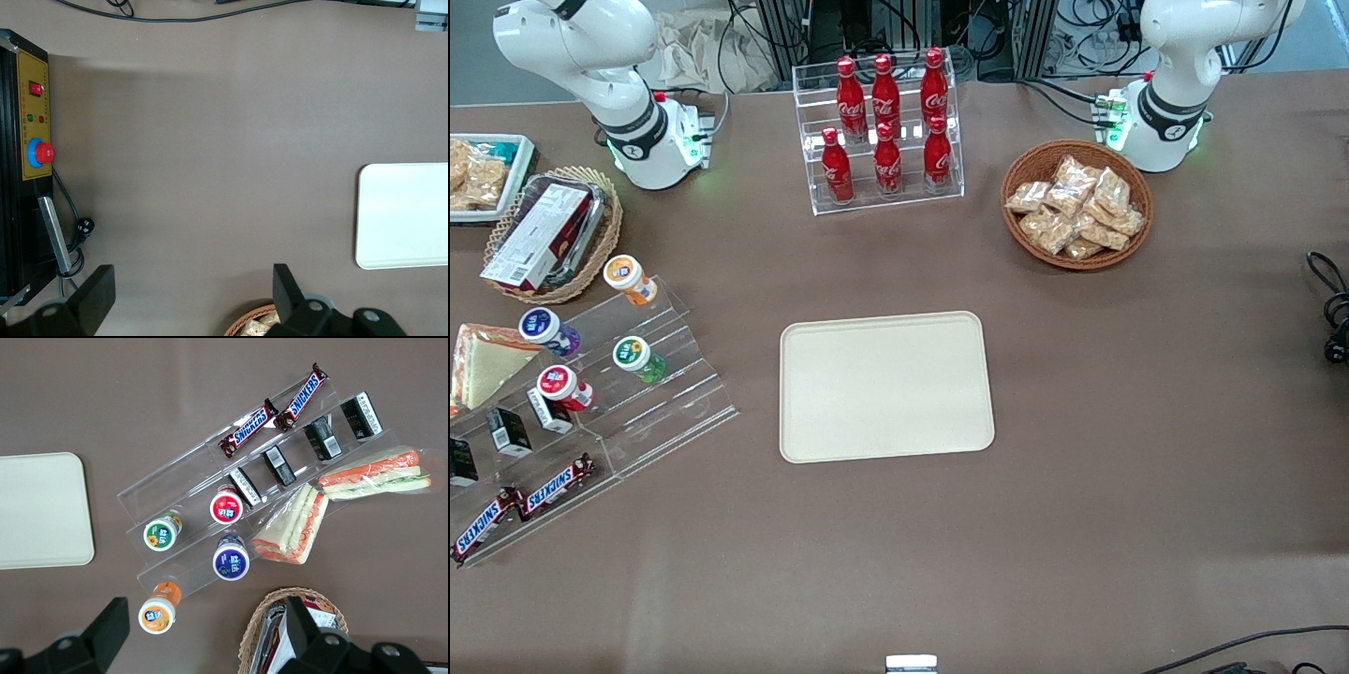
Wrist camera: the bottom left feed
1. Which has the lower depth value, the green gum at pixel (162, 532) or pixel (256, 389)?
green gum at pixel (162, 532)
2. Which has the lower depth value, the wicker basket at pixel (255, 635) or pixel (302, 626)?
pixel (302, 626)
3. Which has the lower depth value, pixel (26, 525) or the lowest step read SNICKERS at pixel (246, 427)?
lowest step read SNICKERS at pixel (246, 427)
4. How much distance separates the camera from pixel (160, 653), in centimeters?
67.7
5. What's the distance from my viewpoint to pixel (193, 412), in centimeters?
59.4
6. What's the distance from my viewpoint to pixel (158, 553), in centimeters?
64.2
